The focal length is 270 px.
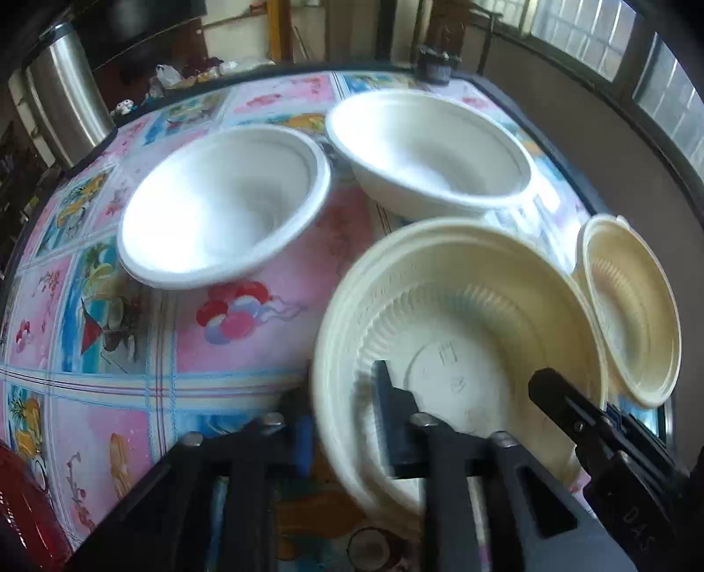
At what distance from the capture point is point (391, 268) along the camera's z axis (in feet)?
0.387

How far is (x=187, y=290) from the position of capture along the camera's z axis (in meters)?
0.150

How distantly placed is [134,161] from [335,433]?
0.366 metres

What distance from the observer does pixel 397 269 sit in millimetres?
123

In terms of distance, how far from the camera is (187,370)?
13.0 cm

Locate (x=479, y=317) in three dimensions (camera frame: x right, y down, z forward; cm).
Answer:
(7.5, 1.1, 14.4)

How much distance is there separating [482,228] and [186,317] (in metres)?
0.172

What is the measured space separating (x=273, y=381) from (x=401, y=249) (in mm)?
90

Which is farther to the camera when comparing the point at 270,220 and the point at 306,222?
the point at 270,220

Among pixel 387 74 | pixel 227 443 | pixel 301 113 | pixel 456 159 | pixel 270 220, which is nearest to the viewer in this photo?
pixel 227 443

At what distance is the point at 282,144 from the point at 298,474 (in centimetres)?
17.9

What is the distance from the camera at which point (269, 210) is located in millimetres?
180

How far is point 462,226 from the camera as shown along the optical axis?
11.9 cm

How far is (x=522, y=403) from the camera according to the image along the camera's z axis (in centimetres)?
12.2

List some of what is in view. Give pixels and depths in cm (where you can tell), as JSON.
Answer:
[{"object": "white bowls", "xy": [225, 203], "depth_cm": 18.1}, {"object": "steel thermos", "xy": [66, 97]}]

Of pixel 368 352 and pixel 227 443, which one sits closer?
pixel 227 443

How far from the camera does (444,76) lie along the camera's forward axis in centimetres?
30.3

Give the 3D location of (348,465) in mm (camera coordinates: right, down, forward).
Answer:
(0, 53, 74)
